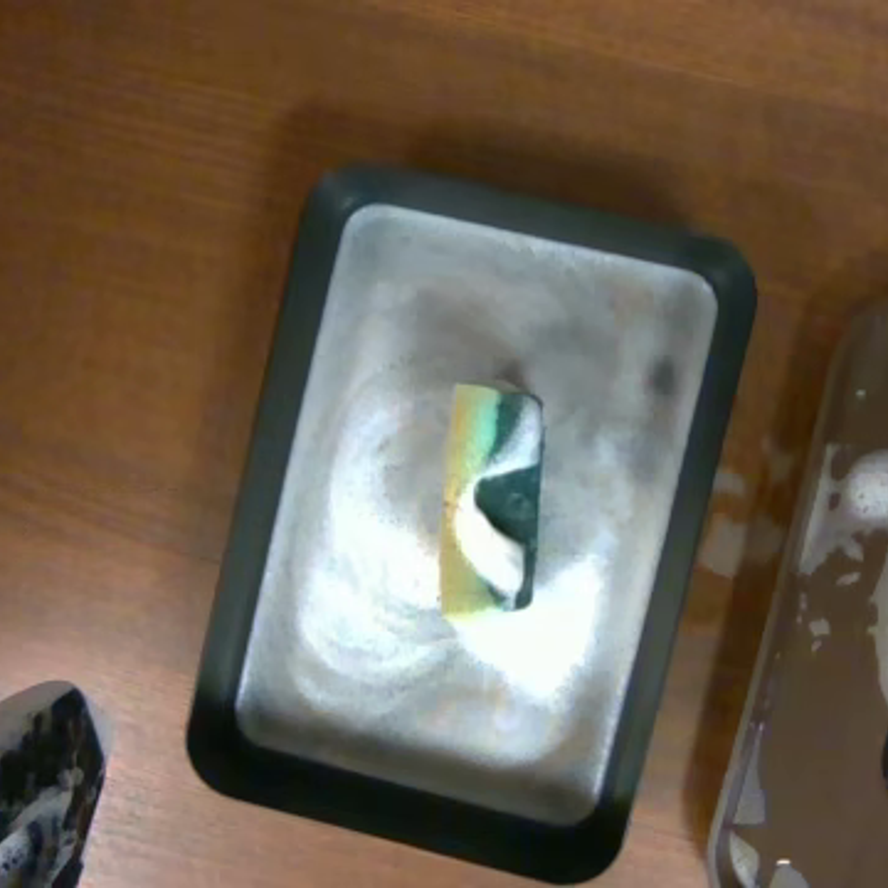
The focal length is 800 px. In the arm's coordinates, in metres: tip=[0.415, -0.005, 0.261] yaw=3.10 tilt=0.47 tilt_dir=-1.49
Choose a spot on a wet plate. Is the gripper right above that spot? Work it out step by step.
Wet plate: pixel (415, 719)
Where the gripper would land: (529, 534)
Gap right in the image ≈ -0.051 m
Gap up in the image ≈ -0.088 m
Image right, in the arm's axes = (cos(yaw), sin(yaw)) = (cos(3.10), sin(3.10)) = (-0.999, 0.042)
Image up, in the arm's axes = (-sin(yaw), cos(yaw)) = (-0.042, -0.999)
Move = gap right · image right + gap up · image up = -0.051 · (-0.999, 0.042) + (-0.088) · (-0.042, -0.999) = (0.055, 0.086) m
Target = tip + move = (0.415, -0.005) + (0.055, 0.086) = (0.470, 0.081) m
Length of the move = √(0.055² + 0.086²) = 0.102 m
Lined up (within 0.02 m)? 0.102 ≥ 0.02, so no
